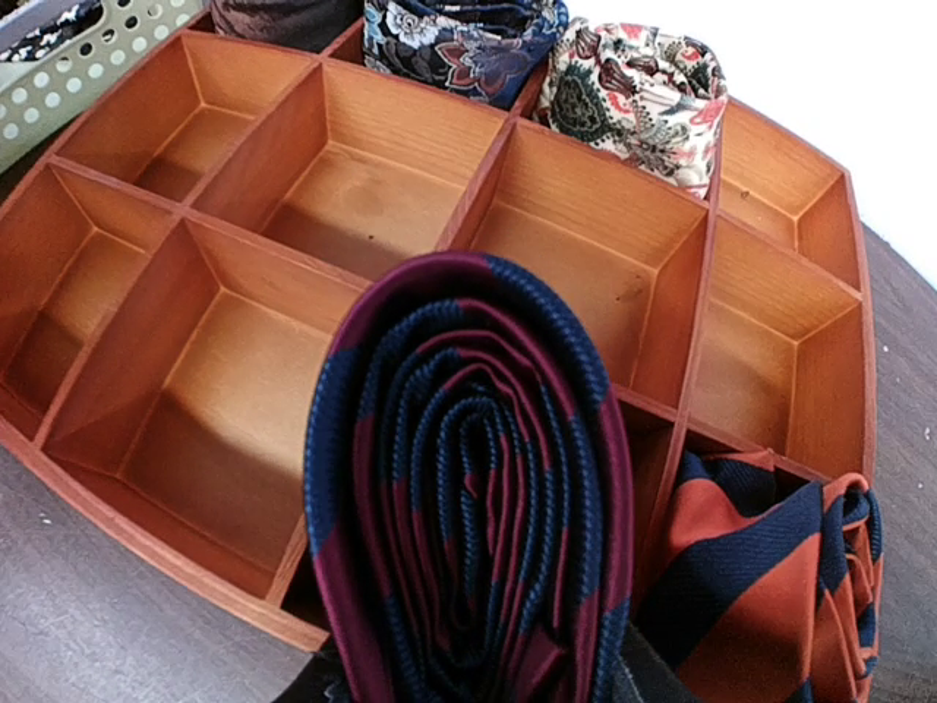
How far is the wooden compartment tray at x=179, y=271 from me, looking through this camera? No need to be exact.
around 15 cm
